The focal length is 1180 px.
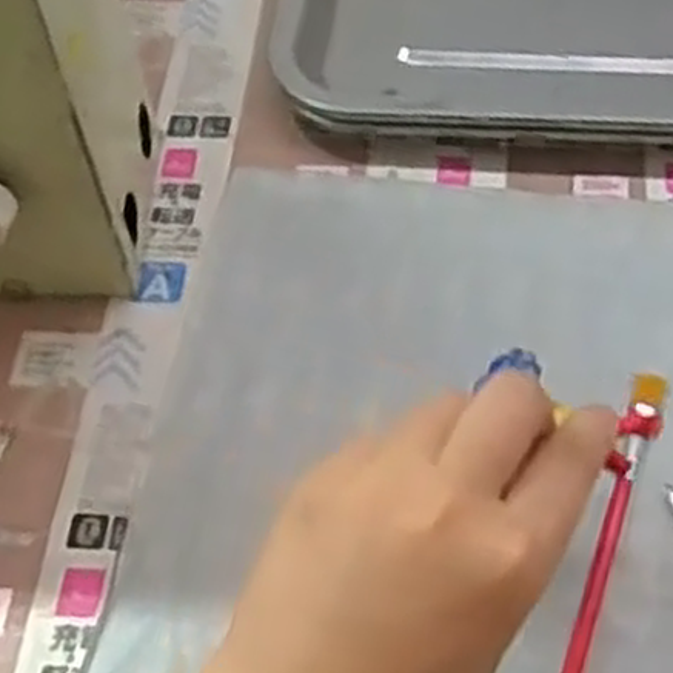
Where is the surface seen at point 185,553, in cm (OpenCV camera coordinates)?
(-5.1, 7.3, 41.2)

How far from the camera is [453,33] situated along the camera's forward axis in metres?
0.55

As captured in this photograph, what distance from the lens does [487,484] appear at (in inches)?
11.77

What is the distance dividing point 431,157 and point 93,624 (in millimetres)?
231

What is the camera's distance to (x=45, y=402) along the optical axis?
453 millimetres

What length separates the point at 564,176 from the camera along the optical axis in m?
0.49

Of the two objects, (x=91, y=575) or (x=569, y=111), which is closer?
(x=91, y=575)

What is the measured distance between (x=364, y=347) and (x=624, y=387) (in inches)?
3.88

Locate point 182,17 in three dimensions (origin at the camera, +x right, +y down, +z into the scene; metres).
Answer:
(-0.073, -0.152, 0.562)

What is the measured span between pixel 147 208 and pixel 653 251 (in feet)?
0.69

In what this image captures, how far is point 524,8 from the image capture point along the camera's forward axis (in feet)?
1.82

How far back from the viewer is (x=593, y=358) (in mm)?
441

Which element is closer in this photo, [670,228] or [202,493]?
[202,493]

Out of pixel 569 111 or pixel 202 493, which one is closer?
pixel 202 493

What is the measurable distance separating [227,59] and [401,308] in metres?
0.16

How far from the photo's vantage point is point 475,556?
0.929ft

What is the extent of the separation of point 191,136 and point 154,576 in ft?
0.66

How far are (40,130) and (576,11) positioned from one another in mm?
278

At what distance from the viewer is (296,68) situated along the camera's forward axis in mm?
508

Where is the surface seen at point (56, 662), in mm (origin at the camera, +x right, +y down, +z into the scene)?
(-90, 105, 397)

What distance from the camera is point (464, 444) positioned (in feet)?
1.00
